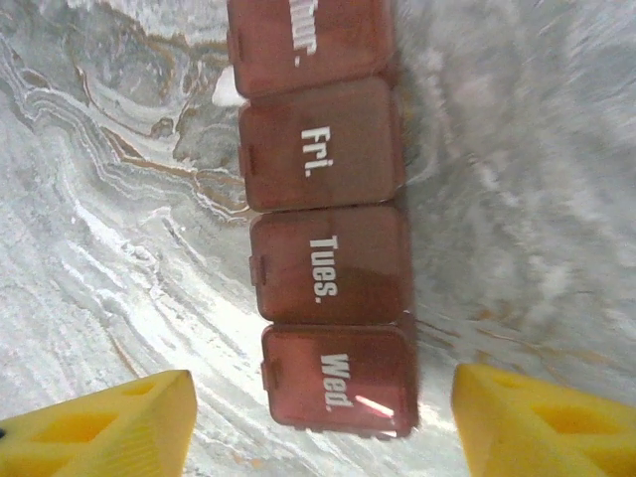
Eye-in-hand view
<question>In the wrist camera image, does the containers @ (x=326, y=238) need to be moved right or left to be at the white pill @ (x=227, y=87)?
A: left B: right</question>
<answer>A</answer>
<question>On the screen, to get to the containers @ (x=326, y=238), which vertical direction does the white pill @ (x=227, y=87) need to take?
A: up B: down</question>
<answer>B</answer>
